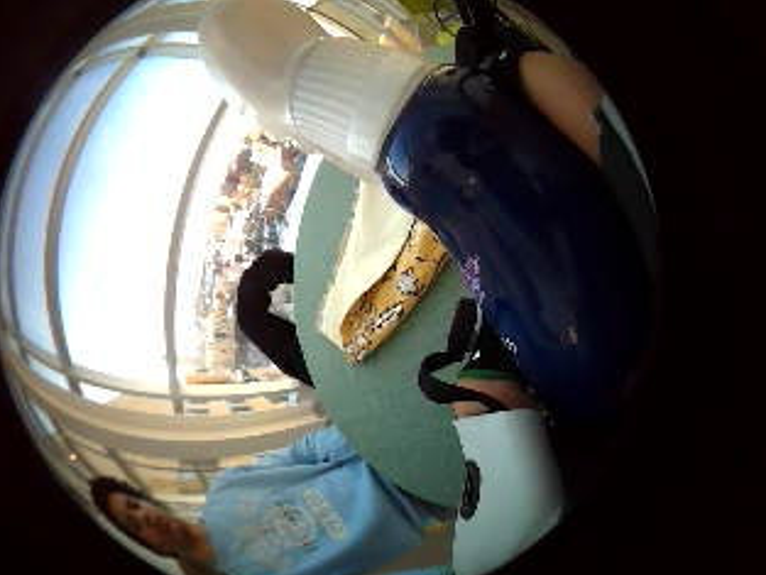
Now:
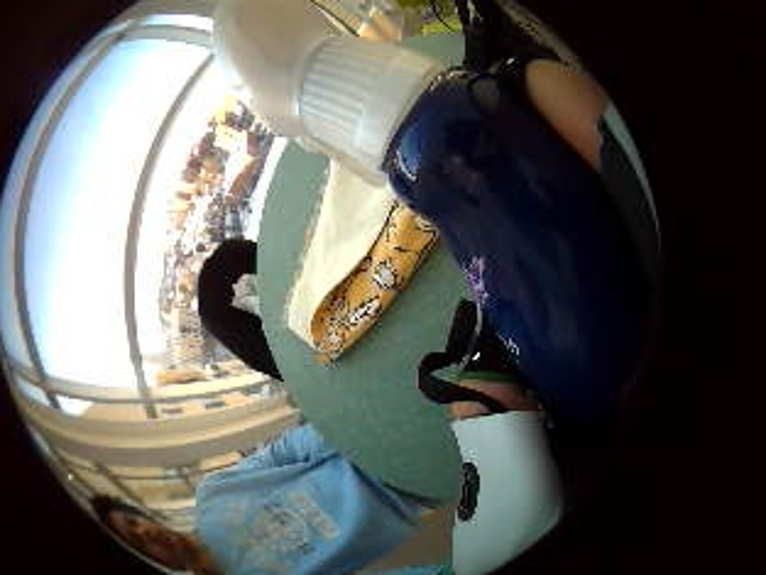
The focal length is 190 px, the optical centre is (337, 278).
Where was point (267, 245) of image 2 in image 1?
[304, 257]
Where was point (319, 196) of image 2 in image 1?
[351, 211]
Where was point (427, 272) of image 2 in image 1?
[445, 280]
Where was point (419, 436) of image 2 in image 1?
[435, 438]
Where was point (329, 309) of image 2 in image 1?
[357, 314]
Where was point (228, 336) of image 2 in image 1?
[262, 342]
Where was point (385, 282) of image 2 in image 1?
[407, 289]
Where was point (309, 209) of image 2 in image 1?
[342, 223]
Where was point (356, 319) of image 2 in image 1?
[381, 323]
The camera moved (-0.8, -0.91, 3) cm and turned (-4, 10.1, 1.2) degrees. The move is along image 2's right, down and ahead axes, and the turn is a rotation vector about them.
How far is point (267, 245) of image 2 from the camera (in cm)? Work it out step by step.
Match in image 1: (304, 257)
Lens distortion: small
Corrected for the turn = (304, 257) rotated by (4, -10.1, -1.2) degrees = (267, 243)
Parallax in y = 243 - 245 = -2 px, too small to triangulate
Depth ≈ 46.8 cm
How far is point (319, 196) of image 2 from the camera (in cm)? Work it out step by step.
Match in image 1: (351, 211)
Lens distortion: small
Corrected for the turn = (351, 211) rotated by (4, -10.1, -1.2) degrees = (316, 195)
Parallax in x = 316 - 319 = -3 px, too small to triangulate
Depth ≈ 34.6 cm
